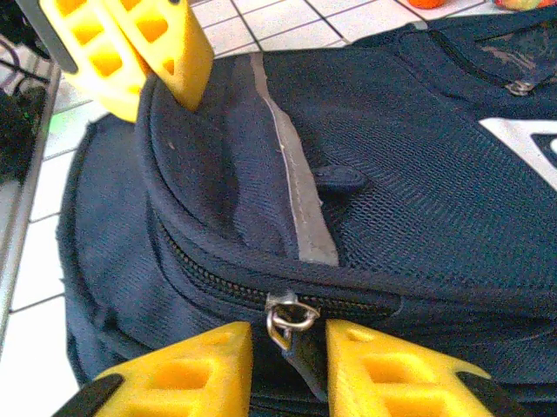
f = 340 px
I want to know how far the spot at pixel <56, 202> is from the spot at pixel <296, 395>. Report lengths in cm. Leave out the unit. 35.3
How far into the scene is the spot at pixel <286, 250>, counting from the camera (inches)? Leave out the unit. 3.1
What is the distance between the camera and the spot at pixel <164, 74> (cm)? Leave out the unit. 12.8
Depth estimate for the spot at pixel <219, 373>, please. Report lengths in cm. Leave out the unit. 6.5
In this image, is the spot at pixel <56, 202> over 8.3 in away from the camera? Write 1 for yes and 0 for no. 1
